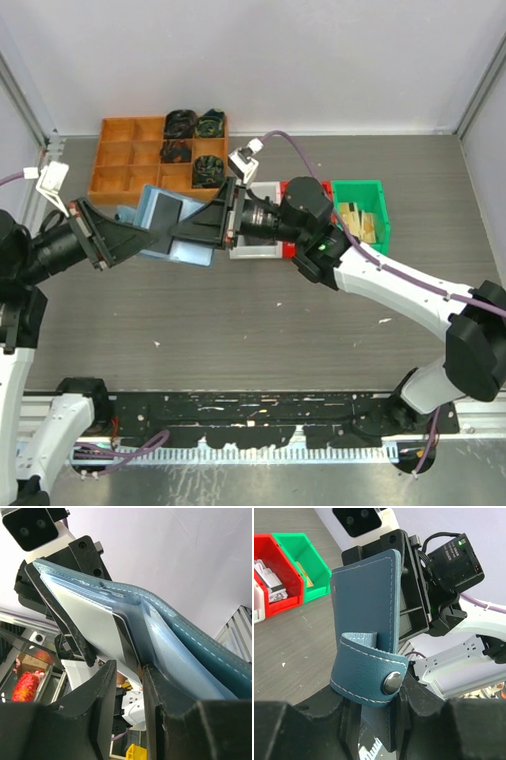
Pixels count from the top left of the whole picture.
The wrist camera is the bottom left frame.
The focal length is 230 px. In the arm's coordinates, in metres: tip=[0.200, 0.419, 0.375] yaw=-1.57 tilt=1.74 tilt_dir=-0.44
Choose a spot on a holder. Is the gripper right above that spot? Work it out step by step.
Holder: at (217, 660)
Going straight down, the gripper lands at: (130, 664)
Error right in the image ≈ 0.039 m
Error up in the image ≈ -0.042 m
Image right, in the arm's axes = (cos(yaw), sin(yaw)) = (cos(-1.57), sin(-1.57)) = (0.001, -1.000)
Image up, in the arm's axes = (-sin(yaw), cos(yaw)) = (1.000, 0.001)
Move = error right × image right + error up × image up = 0.039 × (0.001, -1.000) + (-0.042) × (1.000, 0.001) = (-0.042, -0.039) m
Target = tip + move = (0.200, 0.419) + (-0.042, -0.039) = (0.158, 0.380) m
Length of the move = √((-0.042)² + (-0.039)²) = 0.057 m
Lined up (within 0.02 m)? 0.057 ≥ 0.02, so no
